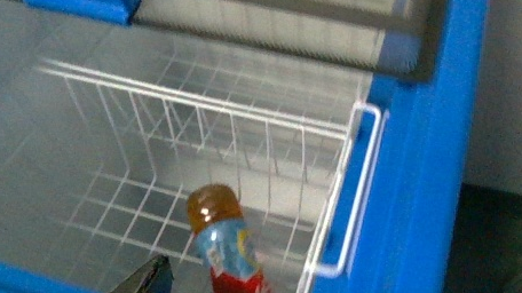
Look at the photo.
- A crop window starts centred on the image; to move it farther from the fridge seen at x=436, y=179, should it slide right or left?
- left
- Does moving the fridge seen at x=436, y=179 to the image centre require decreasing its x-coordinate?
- yes
